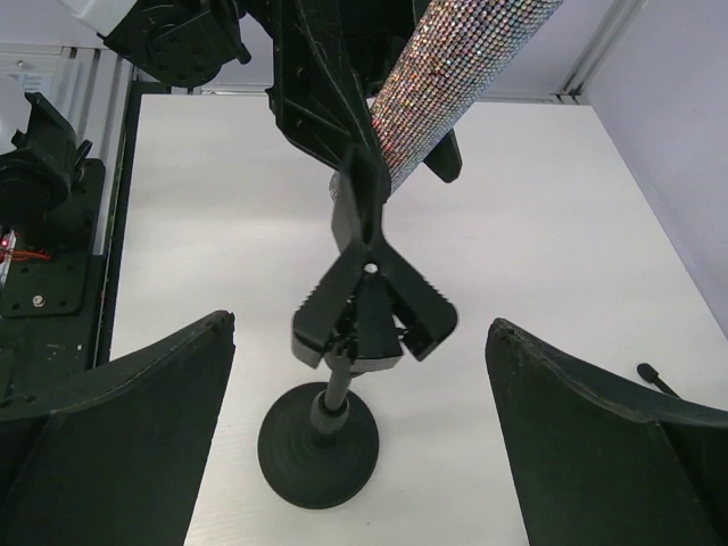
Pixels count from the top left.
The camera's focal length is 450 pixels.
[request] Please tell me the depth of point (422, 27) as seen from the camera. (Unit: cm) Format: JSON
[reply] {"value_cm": 17.3}
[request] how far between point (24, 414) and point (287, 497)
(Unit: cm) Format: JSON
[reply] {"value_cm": 35.9}
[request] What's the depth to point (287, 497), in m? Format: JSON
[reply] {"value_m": 0.379}
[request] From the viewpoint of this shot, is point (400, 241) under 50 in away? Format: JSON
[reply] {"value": true}
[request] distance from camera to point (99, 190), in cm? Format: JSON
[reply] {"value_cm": 49.7}
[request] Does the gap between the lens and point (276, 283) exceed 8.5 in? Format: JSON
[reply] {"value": true}
